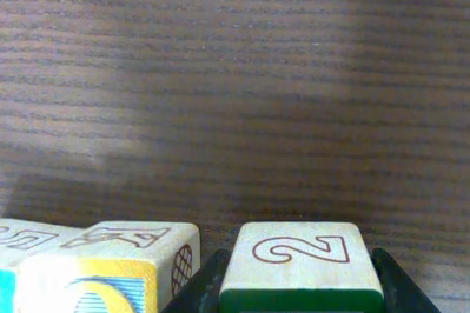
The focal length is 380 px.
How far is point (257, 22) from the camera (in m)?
0.105
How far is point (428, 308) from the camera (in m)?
0.068
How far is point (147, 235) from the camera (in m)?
0.097
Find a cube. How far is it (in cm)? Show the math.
Location: (299, 291)
Endpoints: (222, 285), (379, 285)
Size in the image = 379 − 222 = 157 px
Physical size ≈ 2.9 cm
Depth = focal length × physical size / size in the image = 380 × 2.9 / 157 = 7.0 cm
